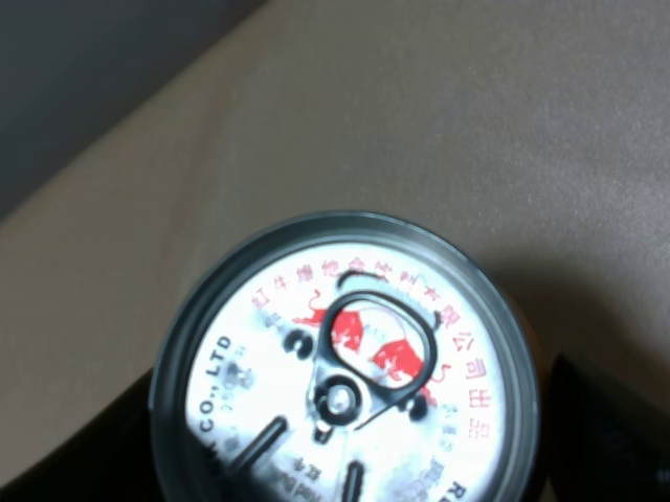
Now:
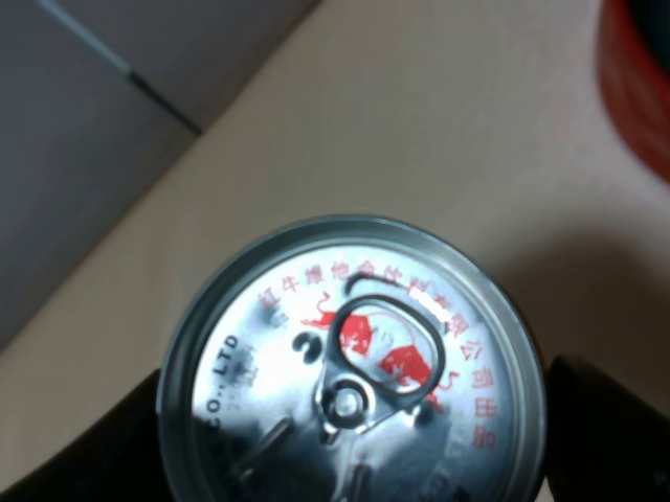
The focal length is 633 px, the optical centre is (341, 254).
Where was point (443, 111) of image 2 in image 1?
out of view
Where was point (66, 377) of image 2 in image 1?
[80, 250]
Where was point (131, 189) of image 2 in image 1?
[200, 27]
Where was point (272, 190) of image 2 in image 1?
[390, 39]
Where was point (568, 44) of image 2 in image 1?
out of view
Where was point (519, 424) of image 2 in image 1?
moved
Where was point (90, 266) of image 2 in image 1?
[133, 116]
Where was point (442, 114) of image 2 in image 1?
out of view
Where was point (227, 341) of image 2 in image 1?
moved
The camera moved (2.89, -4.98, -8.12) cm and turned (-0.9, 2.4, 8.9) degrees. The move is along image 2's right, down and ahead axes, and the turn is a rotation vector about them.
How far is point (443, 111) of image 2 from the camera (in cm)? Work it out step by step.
Match in image 1: out of view, so can't triangulate
Estimated depth ≈ 29.1 cm
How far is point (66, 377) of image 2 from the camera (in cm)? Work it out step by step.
Match in image 1: (80, 250)
Lens distortion: small
Without the rotation = (80, 250) rotated by (0.9, -2.4, -8.9) degrees = (50, 283)
Parallax in y = 283 - 377 = -94 px
Pixels from centre = 283 - 254 = 29 px
Depth = (focal length · move down - pixels from centre · move ahead) / parallax = (633 · (-4.98) - 29 · (-8.12)) / (-94) = (-3152.34 - (-235.48)) / (-94) = -2916.86 / (-94) = 31.0 cm
